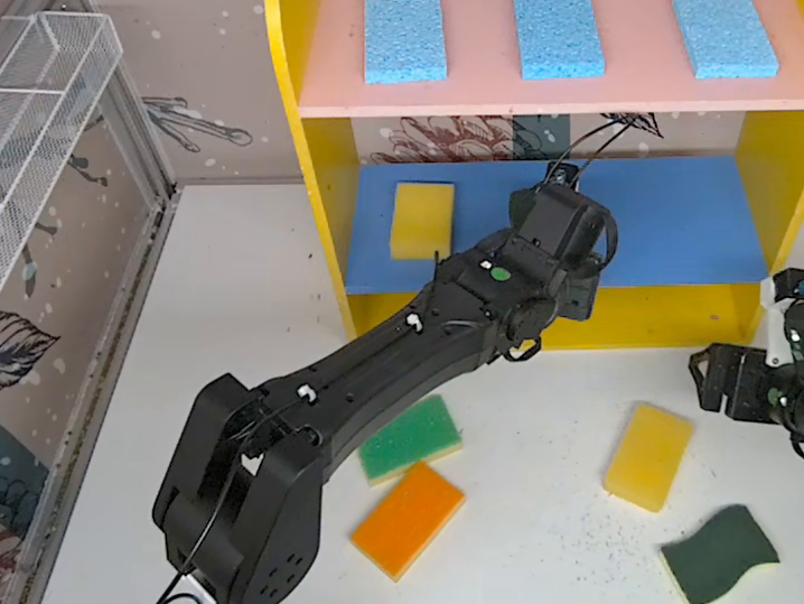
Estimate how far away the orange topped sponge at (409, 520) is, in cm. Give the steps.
True span ≈ 11.9 cm
Edge pixels: (369, 560), (449, 480)
Span in pixels = √((449 - 369)² + (560 - 480)²) = 113 px
Focal length ≈ 810 px
Depth = focal length × true span / span in pixels = 810 × 11.9 / 113 = 85.3 cm
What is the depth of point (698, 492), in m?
0.92
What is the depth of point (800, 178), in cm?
81.8
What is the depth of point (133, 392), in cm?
101.1
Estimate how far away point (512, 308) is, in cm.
62.2
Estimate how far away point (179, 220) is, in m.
1.20
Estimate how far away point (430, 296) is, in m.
0.59
